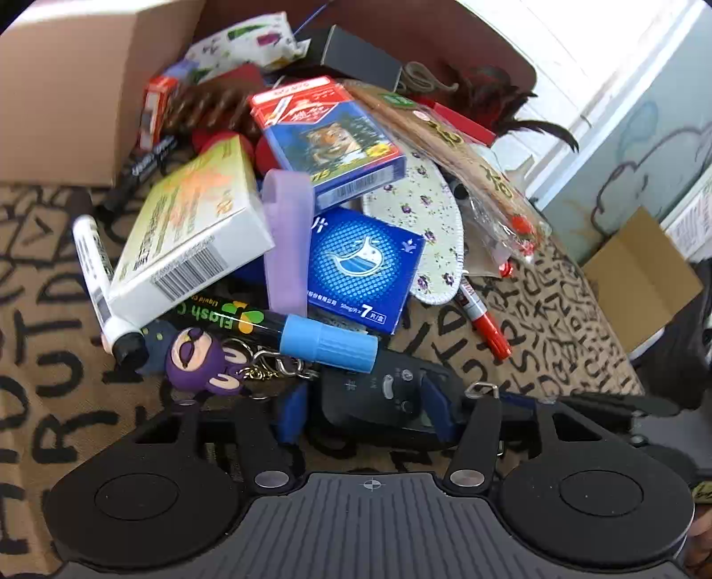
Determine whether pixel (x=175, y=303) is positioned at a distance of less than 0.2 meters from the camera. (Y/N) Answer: Y
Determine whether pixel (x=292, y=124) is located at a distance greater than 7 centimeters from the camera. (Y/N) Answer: Y
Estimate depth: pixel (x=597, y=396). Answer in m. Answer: Close to 0.190 meters.
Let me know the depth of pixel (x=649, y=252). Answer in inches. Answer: 31.2 inches, roughly.
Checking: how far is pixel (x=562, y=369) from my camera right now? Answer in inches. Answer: The depth is 11.9 inches.
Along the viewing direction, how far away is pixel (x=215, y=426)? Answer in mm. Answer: Approximately 85 millimeters.
